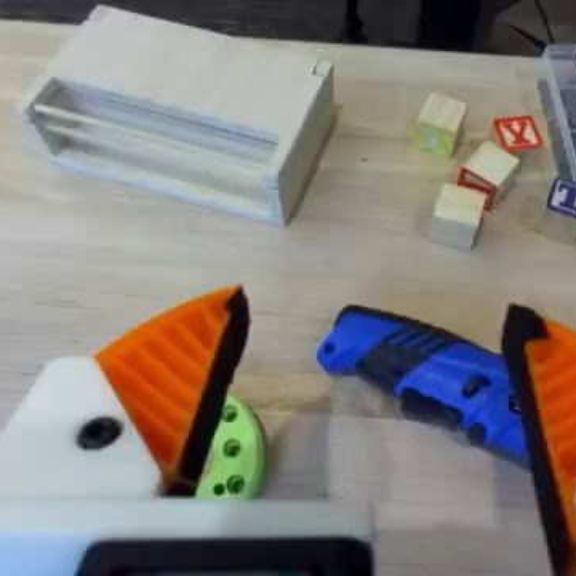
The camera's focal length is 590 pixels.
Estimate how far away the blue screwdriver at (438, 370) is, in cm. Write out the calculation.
Real span ~ 5.2 cm
Edges: (417, 418), (454, 335)
Span in pixels = sqrt((454 - 417)**2 + (418 - 335)**2) = 91 px
Depth = focal length * real span / span in pixels = 590 * 5.2 / 91 = 33.7 cm
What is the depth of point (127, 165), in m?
0.42
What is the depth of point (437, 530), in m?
0.32
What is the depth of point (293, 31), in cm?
179.4
